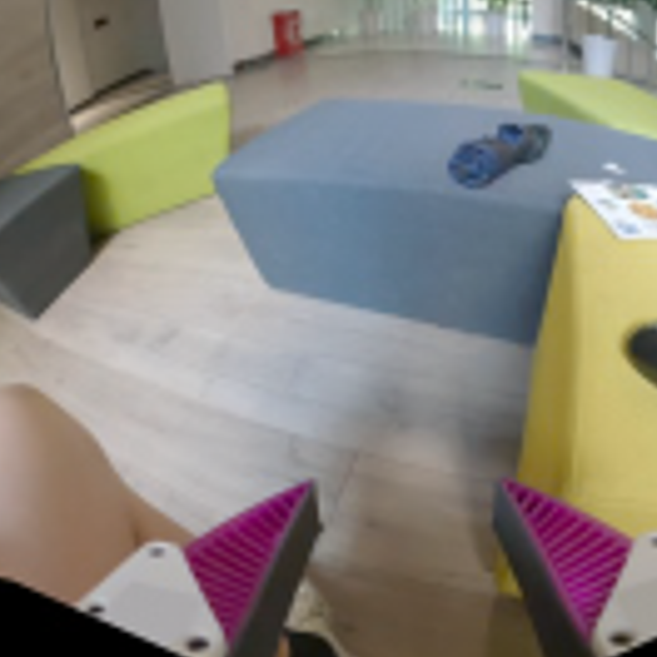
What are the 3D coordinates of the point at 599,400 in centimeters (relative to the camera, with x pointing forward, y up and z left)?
(26.3, -5.4, -19.0)

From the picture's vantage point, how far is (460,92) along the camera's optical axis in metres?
2.550

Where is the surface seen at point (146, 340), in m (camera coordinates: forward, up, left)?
(1.049, -0.034, 0.469)

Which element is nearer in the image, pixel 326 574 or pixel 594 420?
pixel 594 420

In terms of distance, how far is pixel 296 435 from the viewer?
0.788 m

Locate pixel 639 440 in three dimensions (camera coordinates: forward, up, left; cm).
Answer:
(23.0, -7.9, -20.4)

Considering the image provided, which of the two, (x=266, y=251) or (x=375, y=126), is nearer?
(x=375, y=126)

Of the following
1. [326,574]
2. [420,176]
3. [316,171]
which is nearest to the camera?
[326,574]

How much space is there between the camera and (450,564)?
56.8 centimetres

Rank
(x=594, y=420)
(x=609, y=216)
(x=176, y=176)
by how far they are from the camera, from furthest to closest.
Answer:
(x=176, y=176) > (x=609, y=216) > (x=594, y=420)

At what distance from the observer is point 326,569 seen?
59.8 centimetres

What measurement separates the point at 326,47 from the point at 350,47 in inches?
16.25

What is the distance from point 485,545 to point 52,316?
4.484 ft

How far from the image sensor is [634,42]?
296.9 centimetres

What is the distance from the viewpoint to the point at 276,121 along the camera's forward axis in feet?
7.971

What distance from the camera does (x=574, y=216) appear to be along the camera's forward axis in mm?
438

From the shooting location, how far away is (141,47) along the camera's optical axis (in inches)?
228.98

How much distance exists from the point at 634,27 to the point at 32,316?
5.413 meters

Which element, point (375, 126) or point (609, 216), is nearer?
point (609, 216)

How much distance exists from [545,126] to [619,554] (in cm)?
75.3

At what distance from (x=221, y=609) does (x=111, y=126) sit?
184.2 centimetres

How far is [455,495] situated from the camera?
0.649 metres

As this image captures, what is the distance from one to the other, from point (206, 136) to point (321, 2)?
5247 mm
